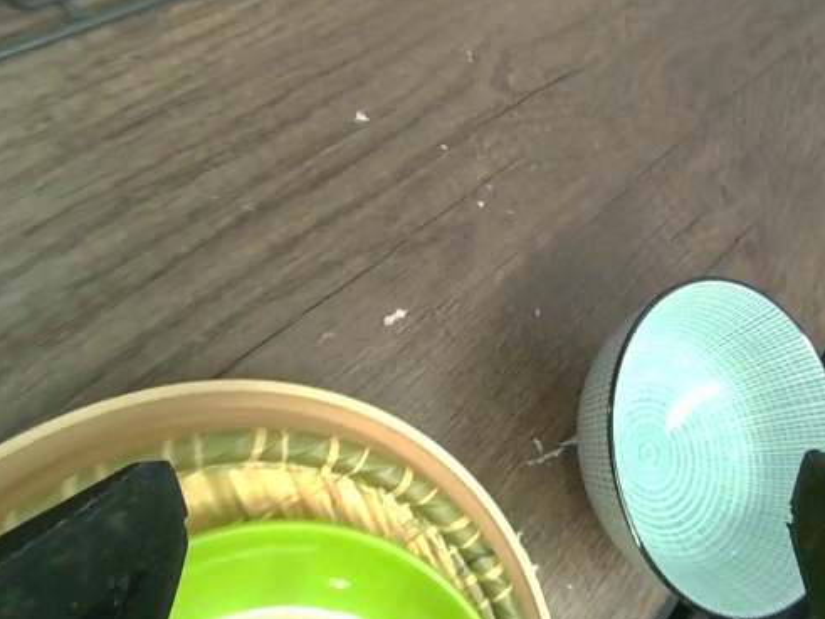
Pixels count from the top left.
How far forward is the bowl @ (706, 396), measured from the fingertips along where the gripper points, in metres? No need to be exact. Close to 0.15 metres.
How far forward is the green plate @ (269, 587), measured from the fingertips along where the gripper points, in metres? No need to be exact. Close to 0.05 metres.
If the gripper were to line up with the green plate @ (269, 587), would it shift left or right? Left, that's it.
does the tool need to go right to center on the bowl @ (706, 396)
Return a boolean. true
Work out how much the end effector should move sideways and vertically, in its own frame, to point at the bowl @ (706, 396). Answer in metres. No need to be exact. The gripper should go 0.09 metres right and 0.09 metres down.
